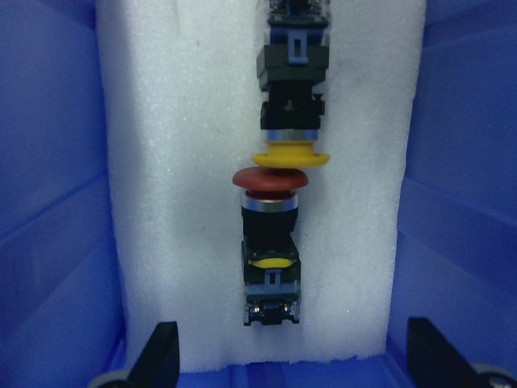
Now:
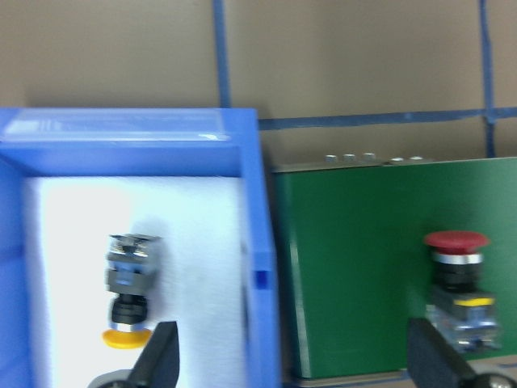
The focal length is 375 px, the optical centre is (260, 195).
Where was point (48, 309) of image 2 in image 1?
[137, 113]
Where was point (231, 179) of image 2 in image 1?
out of view
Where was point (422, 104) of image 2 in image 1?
out of view
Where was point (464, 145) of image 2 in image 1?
out of view
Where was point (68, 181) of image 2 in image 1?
out of view
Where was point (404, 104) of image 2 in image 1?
out of view
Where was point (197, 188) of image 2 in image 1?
out of view
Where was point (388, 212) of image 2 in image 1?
out of view
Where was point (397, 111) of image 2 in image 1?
out of view
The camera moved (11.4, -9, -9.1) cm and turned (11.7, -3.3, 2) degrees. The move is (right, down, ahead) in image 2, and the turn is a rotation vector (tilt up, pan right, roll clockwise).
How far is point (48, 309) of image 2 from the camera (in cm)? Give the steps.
Match in image 1: (137, 113)
Lens distortion: small
With the camera's turn undone = (137, 113) rotated by (-11.7, 3.3, -2) degrees = (162, 195)
Shift in x = 162 - 48 = 114 px
Pixels from centre = 162 - 260 = -98 px
Depth = (focal length × move right - pixels from centre × move ahead) / shift = (375 × 11.4 - (-98) × (-9.1)) / 114 = (4275 - 891.8) / 114 = 3383.2 / 114 = 29.7 cm
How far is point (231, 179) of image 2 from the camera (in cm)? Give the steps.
Match in image 1: out of view, so can't triangulate
Estimated depth ≈ 30.6 cm
